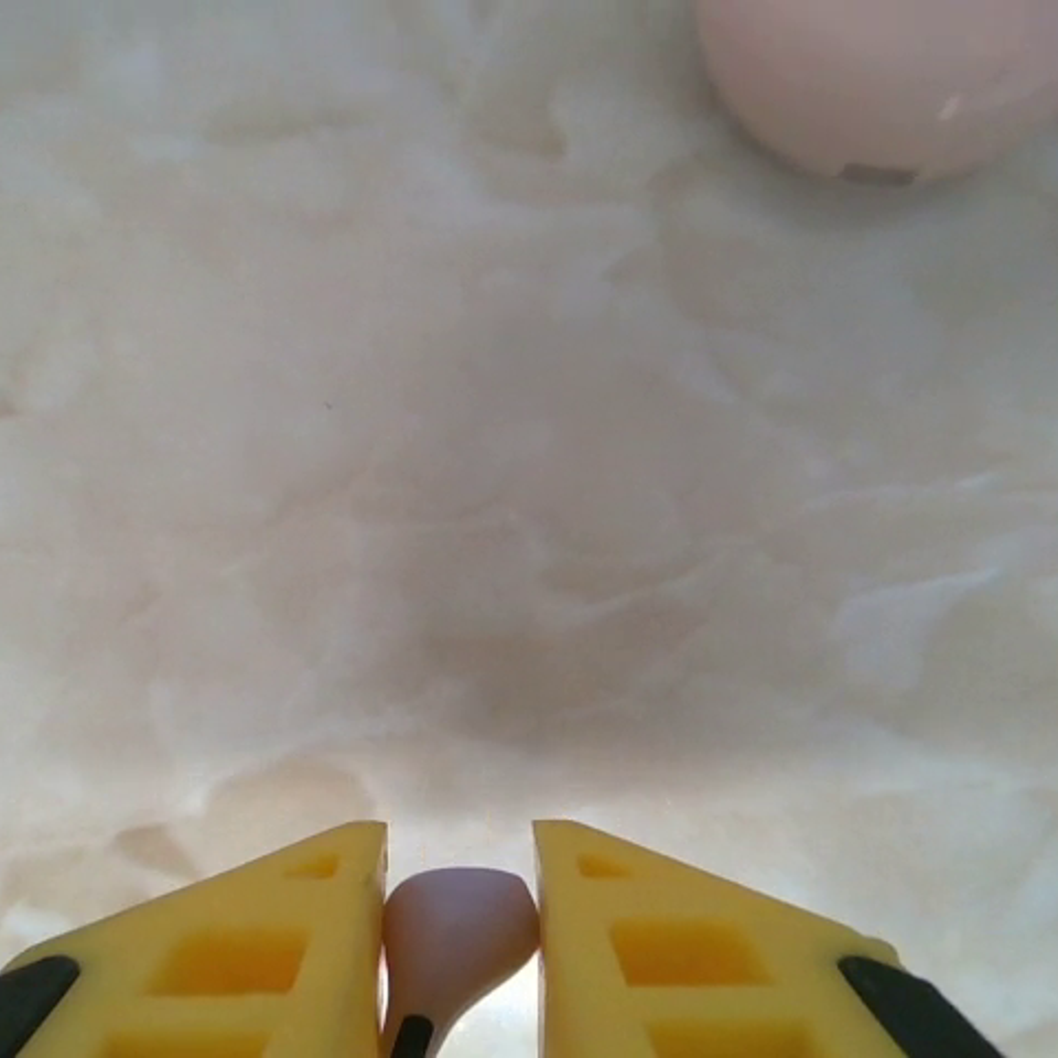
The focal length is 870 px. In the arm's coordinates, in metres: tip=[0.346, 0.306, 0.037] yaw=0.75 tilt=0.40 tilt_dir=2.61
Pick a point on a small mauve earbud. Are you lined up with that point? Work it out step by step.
Small mauve earbud: pixel (457, 926)
Where the gripper would land: (462, 865)
Offset right in the picture: about 0.000 m
Offset up in the picture: about -0.003 m
Picture right, in the arm's axes = (cos(yaw), sin(yaw)) = (cos(0.75), sin(0.75)) = (0.732, 0.682)
Picture up, in the arm's axes = (-sin(yaw), cos(yaw)) = (-0.682, 0.732)
Move = offset right * picture right + offset up * picture up = 0.000 * (0.732, 0.682) + (-0.003) * (-0.682, 0.732) = (0.002, -0.002) m
Goal = tip + move = (0.346, 0.306) + (0.002, -0.002) = (0.348, 0.304) m
Length of the move = sqrt(0.002^2 + (-0.002)^2) = 0.003 m
Lined up (within 0.02 m)? 0.003 < 0.02, so yes
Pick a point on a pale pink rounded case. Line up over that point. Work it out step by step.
Pale pink rounded case: pixel (909, 78)
Where the gripper would land: (462, 865)
Offset right in the picture: about 0.049 m
Offset up in the picture: about 0.086 m
Picture right, in the arm's axes = (cos(yaw), sin(yaw)) = (cos(0.75), sin(0.75)) = (0.732, 0.682)
Picture up, in the arm's axes = (-sin(yaw), cos(yaw)) = (-0.682, 0.732)
Move = offset right * picture right + offset up * picture up = 0.049 * (0.732, 0.682) + 0.086 * (-0.682, 0.732) = (-0.023, 0.096) m
Goal = tip + move = (0.346, 0.306) + (-0.023, 0.096) = (0.323, 0.402) m
Length of the move = sqrt((-0.023)^2 + 0.096^2) = 0.099 m
Lined up to begin with (within 0.02 m)? 0.099 >= 0.02, so no
